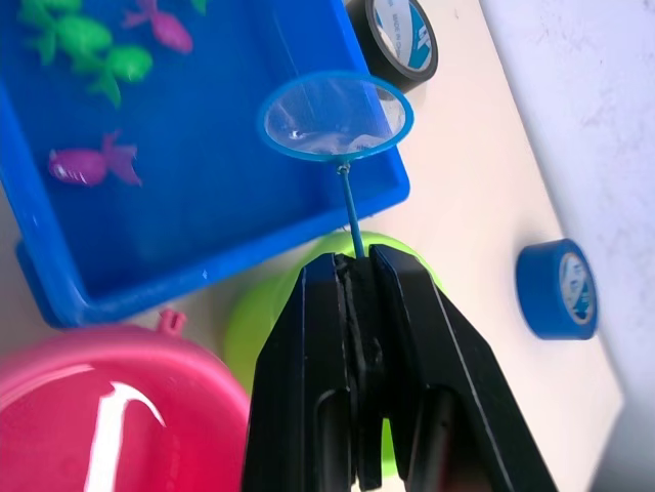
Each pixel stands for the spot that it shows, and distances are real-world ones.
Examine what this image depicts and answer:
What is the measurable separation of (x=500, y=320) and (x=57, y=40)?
0.41 meters

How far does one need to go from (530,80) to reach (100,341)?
63.9 cm

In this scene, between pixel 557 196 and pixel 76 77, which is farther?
pixel 557 196

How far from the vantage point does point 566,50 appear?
0.54 metres

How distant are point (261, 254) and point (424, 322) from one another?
12.9cm

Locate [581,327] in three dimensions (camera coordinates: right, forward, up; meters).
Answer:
(0.289, 0.453, -0.097)

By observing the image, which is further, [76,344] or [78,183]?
[78,183]

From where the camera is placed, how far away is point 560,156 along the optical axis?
23.13 inches

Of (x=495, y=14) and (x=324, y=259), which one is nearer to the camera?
(x=324, y=259)

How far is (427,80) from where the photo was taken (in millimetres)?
364

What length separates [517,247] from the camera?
0.45 metres

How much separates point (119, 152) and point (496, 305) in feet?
1.18

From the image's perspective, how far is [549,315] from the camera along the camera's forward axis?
0.43 meters

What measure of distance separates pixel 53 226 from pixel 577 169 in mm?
645

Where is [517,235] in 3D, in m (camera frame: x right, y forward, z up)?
(0.217, 0.460, 0.008)

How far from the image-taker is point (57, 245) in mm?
135

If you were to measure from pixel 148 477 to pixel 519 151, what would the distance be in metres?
0.51

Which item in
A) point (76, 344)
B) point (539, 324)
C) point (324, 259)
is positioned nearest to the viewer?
point (324, 259)

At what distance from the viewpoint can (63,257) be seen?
0.446ft

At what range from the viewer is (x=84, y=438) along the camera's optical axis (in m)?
0.17

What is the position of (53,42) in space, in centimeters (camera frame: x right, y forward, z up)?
(-13.5, 19.5, 9.8)

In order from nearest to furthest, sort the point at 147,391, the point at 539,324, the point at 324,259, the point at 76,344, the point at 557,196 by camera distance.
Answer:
1. the point at 324,259
2. the point at 76,344
3. the point at 147,391
4. the point at 539,324
5. the point at 557,196

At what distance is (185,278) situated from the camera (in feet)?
0.52
